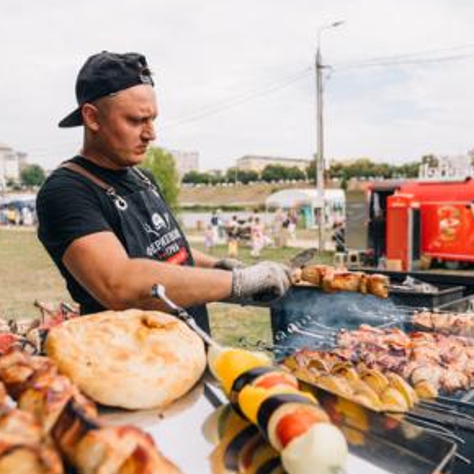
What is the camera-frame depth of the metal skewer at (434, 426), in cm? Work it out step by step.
Opposite edges: (405, 414), (465, 440)
Real size across the view ≈ 18.1 cm
Size in the image = √((465 − 405)² + (440 − 414)²) = 65 px
Focal length ≈ 510 px
Depth = focal length × real size ÷ size in the image = 510 × 18.1 ÷ 65 = 142.0 cm
